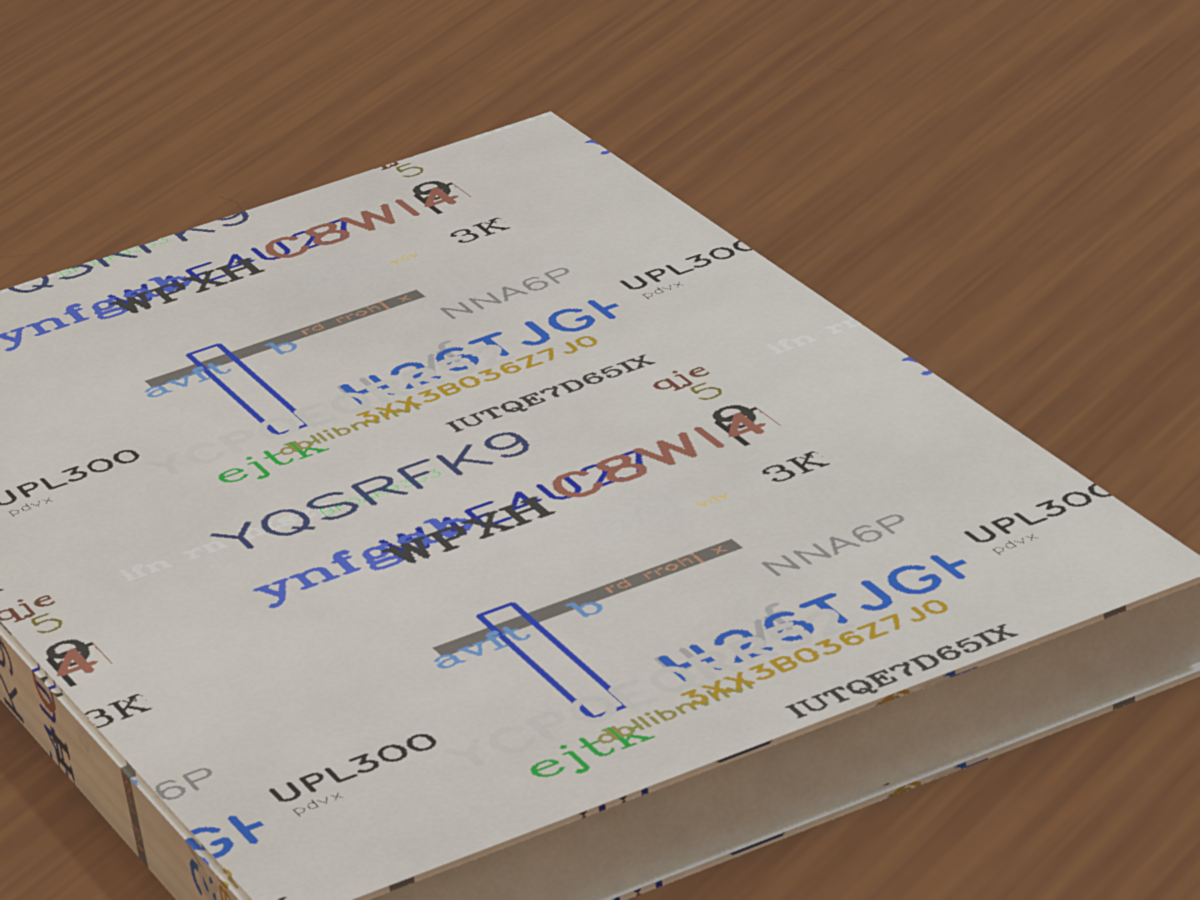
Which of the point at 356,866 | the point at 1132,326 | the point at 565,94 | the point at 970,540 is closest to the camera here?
the point at 356,866

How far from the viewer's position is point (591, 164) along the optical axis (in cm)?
86.2

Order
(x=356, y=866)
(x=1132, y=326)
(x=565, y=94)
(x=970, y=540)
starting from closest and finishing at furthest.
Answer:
(x=356, y=866)
(x=970, y=540)
(x=1132, y=326)
(x=565, y=94)

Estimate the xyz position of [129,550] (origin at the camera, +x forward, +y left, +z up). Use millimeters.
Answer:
(757, 71, -15)

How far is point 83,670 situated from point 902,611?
12.0 cm

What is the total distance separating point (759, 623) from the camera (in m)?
0.711

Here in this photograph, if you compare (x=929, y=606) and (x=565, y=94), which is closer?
(x=929, y=606)

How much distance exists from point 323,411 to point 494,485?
0.043 metres

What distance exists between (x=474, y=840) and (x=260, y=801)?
34mm

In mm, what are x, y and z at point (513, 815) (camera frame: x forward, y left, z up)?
(674, 12, -49)

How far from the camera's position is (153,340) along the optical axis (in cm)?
82.3

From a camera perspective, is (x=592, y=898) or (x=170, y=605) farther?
(x=170, y=605)

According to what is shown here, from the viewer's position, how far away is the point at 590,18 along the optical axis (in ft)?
3.161

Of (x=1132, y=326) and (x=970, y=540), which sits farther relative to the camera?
(x=1132, y=326)

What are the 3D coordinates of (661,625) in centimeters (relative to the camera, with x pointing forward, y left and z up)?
(71.5, -0.9, -2.5)

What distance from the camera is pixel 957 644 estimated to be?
698mm

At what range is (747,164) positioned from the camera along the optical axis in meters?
0.893

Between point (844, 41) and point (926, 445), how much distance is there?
19.9cm

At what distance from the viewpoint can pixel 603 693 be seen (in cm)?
70.0

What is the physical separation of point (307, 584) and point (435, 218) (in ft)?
0.416

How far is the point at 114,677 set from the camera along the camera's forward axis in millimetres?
723

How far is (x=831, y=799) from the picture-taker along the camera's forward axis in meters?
0.693

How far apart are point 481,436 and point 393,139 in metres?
0.160
